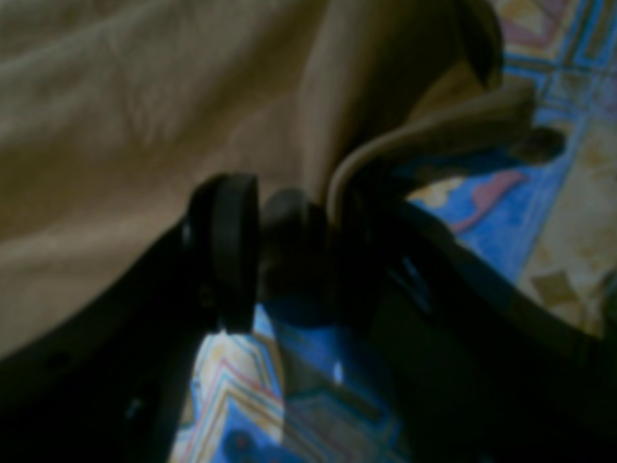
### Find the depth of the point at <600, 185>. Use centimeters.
about 8.8 centimetres

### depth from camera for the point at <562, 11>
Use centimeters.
about 9.5 centimetres

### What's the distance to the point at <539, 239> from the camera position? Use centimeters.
about 9.1 centimetres

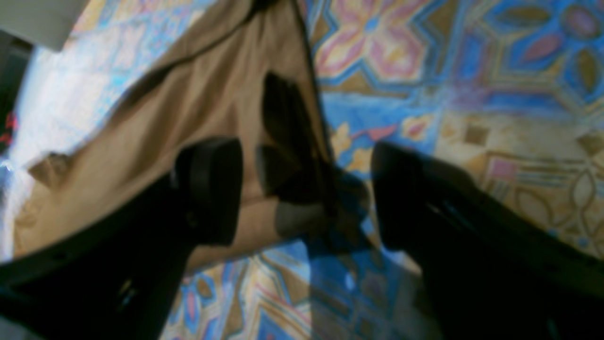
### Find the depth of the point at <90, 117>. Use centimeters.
about 35.1 centimetres

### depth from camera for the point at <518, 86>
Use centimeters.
about 9.5 centimetres

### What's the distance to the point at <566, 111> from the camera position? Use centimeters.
about 8.7 centimetres

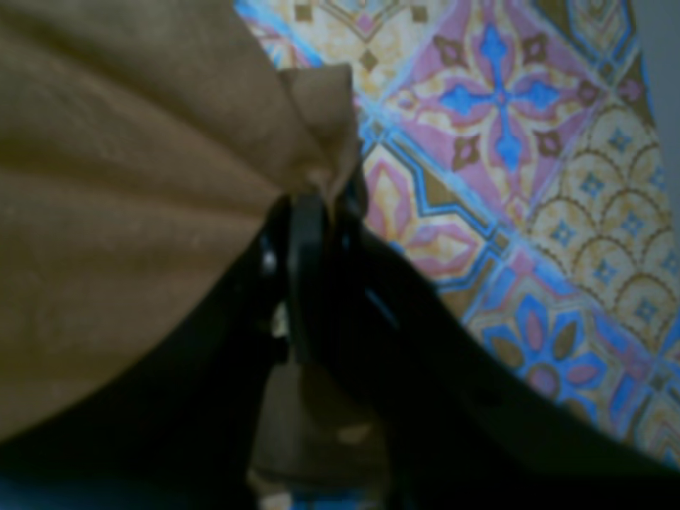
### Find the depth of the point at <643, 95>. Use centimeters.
about 20.0 centimetres

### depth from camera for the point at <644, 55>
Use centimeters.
about 20.2 centimetres

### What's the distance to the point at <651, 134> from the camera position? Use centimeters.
about 19.9 centimetres

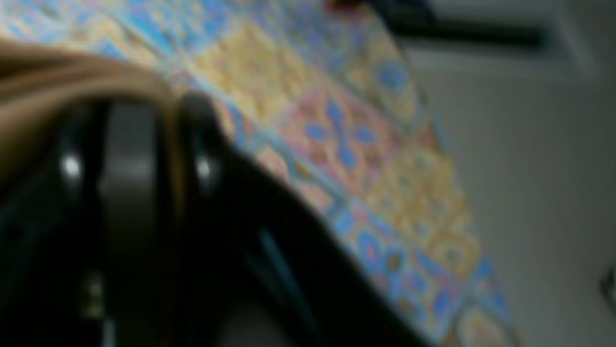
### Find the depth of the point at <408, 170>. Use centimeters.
about 47.3 centimetres

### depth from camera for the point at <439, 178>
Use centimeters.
about 48.0 centimetres

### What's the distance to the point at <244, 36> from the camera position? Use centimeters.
about 50.4 centimetres

